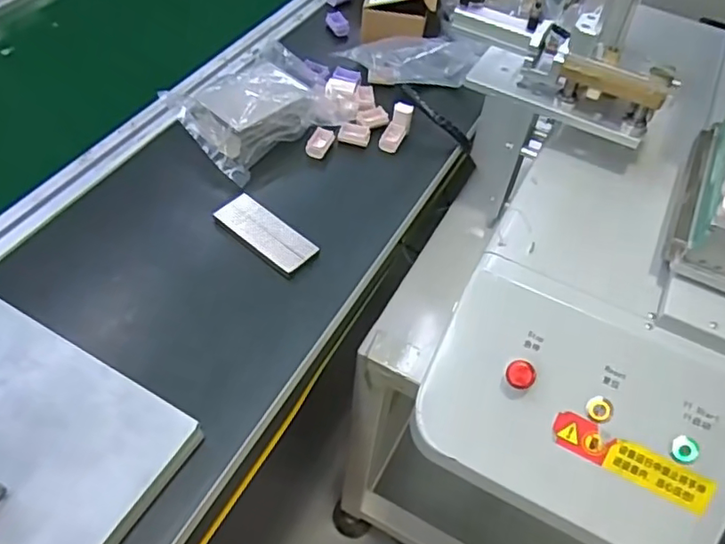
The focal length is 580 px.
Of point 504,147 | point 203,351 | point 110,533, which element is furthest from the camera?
point 504,147

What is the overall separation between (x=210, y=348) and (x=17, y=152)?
2.689 ft

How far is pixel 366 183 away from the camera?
2.160 ft

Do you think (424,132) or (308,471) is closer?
(424,132)

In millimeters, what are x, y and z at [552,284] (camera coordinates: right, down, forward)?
(172, 12, 524)

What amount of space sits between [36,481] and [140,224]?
0.276m

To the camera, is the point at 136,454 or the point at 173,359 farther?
the point at 173,359

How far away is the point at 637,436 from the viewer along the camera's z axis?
1.574 feet

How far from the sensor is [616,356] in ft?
1.606

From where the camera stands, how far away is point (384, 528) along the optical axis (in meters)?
1.043

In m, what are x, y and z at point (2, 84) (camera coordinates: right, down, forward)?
(-0.604, -0.314, 0.983)

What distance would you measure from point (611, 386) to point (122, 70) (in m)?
1.112

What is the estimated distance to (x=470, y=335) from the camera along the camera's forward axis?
0.515 metres

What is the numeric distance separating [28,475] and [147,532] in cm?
9.2

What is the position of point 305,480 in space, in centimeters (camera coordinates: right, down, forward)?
(-11.0, 40.4, 112.8)

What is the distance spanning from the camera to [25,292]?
54.0 cm

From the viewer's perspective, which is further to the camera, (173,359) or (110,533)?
(173,359)

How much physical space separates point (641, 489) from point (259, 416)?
0.319m

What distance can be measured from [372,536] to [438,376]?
729mm

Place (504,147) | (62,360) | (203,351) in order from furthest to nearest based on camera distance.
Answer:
(504,147)
(203,351)
(62,360)

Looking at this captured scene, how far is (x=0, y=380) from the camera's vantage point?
45.1 centimetres

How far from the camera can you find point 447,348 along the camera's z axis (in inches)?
20.48

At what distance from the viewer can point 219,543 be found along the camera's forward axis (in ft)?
3.336
